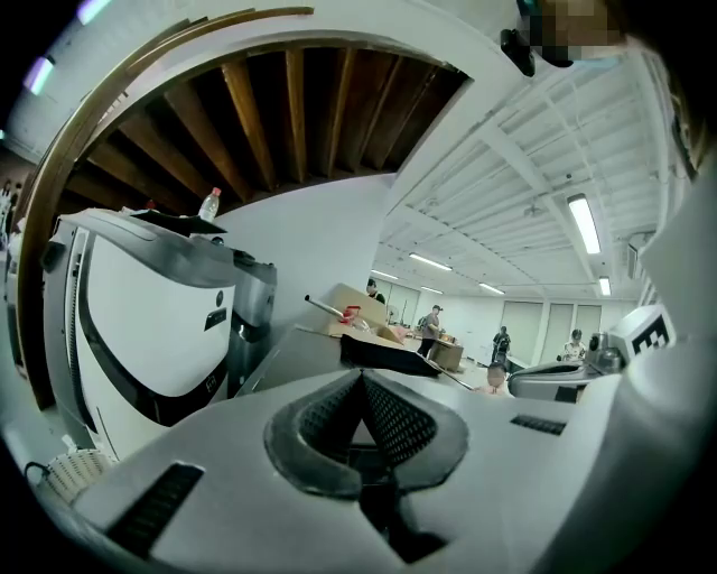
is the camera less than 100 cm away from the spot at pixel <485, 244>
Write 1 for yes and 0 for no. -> 0
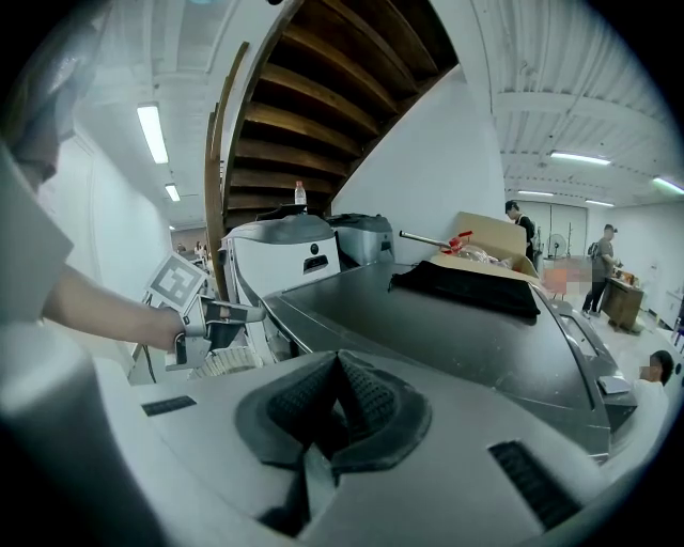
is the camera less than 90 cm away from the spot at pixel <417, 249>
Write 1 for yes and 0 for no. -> 0
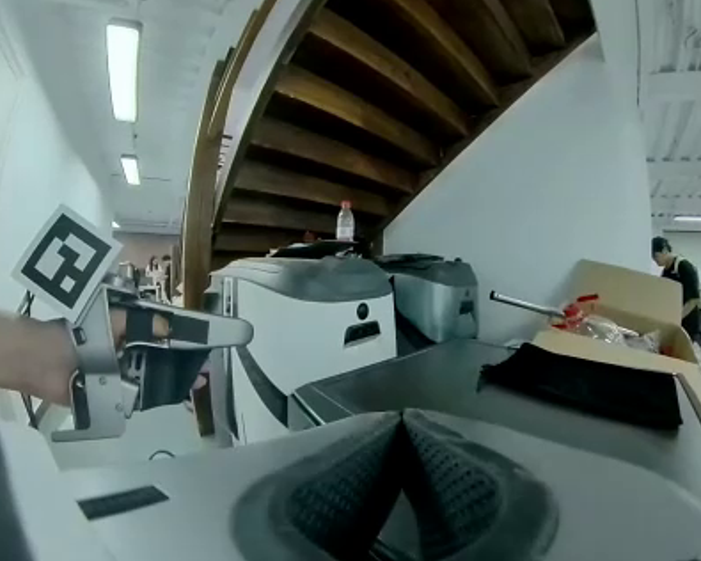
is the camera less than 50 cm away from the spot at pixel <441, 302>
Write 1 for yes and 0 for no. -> 0
